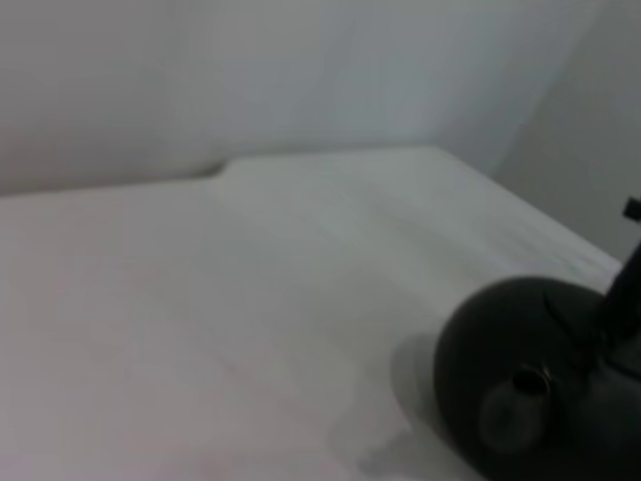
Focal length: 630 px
Locate a pale wall and estimate the distance from the camera (inches).
=> (301, 65), 20 inches
Estimate depth: the spot at (604, 36). Measure in inches. Round it. Leave out the unit.
=> 35
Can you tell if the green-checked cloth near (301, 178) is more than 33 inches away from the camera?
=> Green-checked cloth not visible
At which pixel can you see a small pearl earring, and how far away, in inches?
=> No small pearl earring in this image
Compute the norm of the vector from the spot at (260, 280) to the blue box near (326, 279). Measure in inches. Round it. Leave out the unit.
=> Blue box not visible
what depth is the spot at (111, 39) at
Measure in inches. Round it. Leave out the unit.
=> 14
